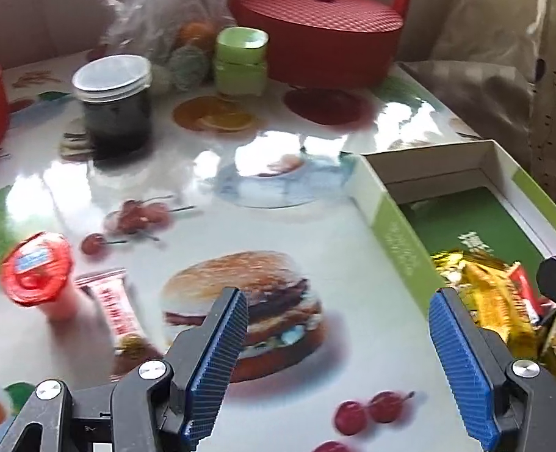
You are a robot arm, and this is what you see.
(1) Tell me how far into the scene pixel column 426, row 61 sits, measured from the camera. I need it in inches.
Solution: roughly 24.7 inches
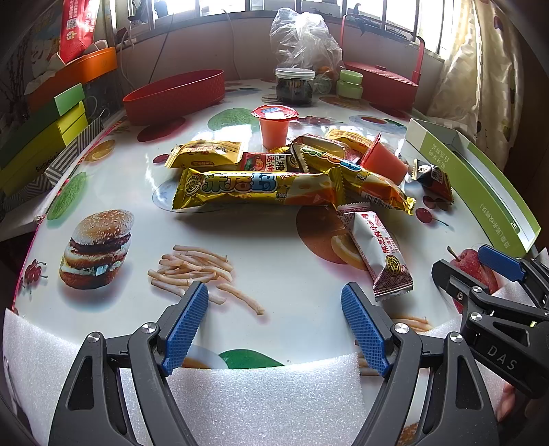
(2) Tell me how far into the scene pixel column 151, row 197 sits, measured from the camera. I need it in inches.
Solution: roughly 6.8 inches
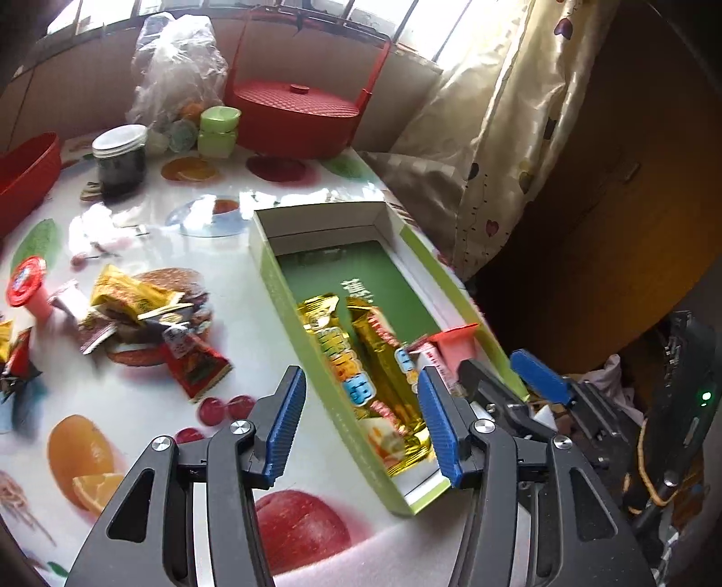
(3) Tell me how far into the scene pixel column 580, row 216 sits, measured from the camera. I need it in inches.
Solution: roughly 23.9 inches
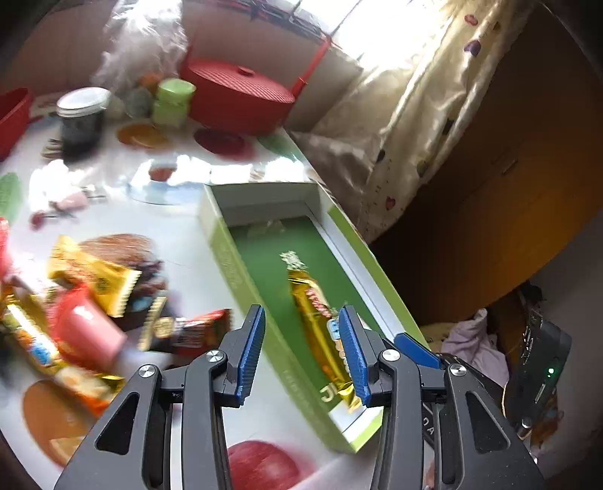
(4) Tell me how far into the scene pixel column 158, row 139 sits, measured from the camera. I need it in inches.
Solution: roughly 9.2 inches
